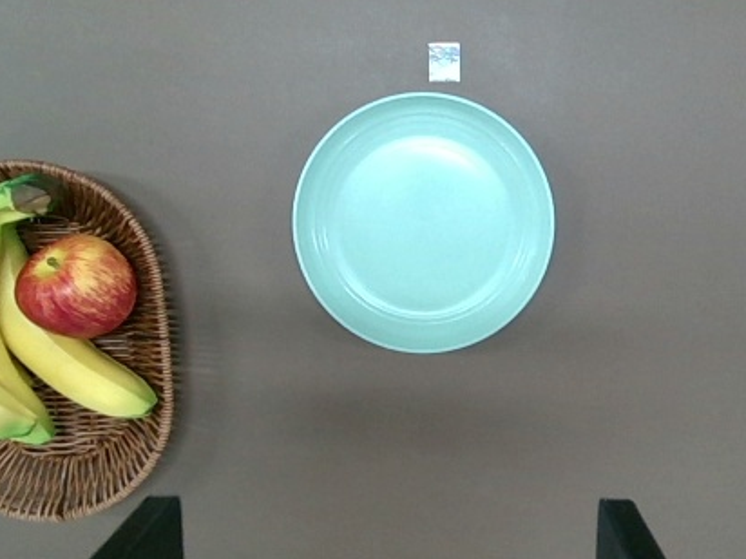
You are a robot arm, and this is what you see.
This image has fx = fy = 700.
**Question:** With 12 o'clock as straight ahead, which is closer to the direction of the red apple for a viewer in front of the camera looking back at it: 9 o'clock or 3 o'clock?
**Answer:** 3 o'clock

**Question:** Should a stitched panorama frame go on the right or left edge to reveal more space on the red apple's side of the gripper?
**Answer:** left

